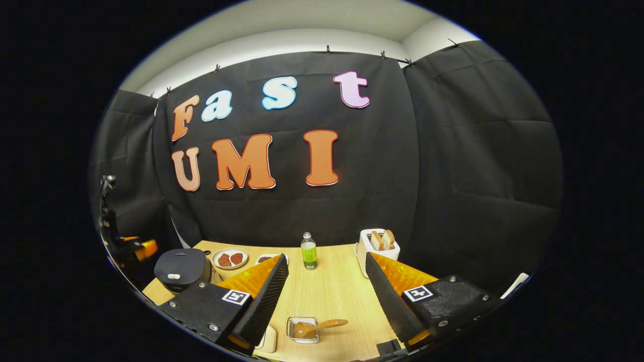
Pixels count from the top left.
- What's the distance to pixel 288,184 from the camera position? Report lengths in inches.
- 31.7 in
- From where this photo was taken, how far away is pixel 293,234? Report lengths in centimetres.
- 86.1 cm
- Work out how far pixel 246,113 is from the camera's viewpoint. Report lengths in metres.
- 0.719 m
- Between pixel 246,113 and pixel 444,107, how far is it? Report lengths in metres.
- 1.048 m
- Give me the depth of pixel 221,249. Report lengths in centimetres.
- 70.6 cm
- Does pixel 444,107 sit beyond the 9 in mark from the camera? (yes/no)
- Yes
